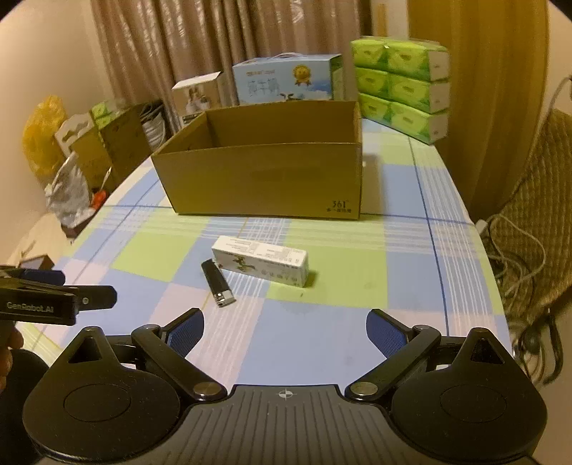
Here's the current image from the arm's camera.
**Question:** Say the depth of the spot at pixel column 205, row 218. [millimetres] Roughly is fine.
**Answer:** The spot at pixel column 205, row 218 sits about 457 millimeters away.

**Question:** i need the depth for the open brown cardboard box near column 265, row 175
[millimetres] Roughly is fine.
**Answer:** That's 373 millimeters.

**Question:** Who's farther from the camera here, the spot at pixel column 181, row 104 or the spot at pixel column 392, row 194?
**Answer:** The spot at pixel column 181, row 104 is further.

